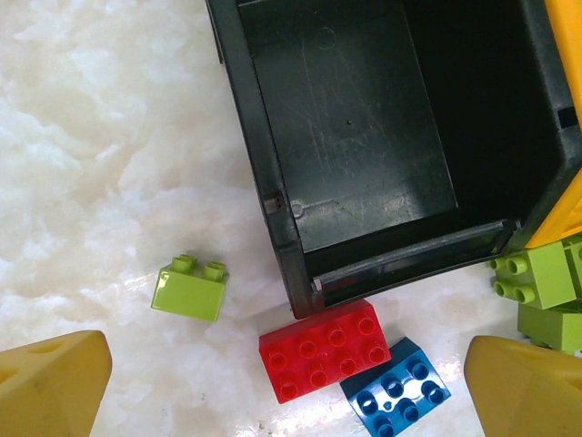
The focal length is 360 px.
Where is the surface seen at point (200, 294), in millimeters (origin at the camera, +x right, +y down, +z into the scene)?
(-40, 34, 168)

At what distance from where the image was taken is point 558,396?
6.4cm

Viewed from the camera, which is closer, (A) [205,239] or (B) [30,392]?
(B) [30,392]

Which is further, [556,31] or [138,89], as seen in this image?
[138,89]

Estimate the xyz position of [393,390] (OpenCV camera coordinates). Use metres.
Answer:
(0.057, 0.089, 0.187)

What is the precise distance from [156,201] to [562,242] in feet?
0.72

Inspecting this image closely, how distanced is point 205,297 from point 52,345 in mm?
89

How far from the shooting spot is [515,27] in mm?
132

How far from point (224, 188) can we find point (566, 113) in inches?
6.11

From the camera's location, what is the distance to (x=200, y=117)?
0.653ft

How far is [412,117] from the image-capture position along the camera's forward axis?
20.4 centimetres

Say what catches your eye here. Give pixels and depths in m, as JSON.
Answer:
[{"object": "lime lego", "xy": [189, 288], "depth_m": 0.168}, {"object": "blue lego", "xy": [397, 385], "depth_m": 0.187}, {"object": "red lego", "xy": [325, 348], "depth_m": 0.185}]

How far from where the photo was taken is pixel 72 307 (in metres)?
0.20

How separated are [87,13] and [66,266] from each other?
140 mm

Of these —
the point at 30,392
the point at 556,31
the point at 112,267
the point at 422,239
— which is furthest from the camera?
the point at 112,267

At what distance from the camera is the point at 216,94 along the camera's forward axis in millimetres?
200

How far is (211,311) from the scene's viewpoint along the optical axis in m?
0.17

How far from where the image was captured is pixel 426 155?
0.670ft
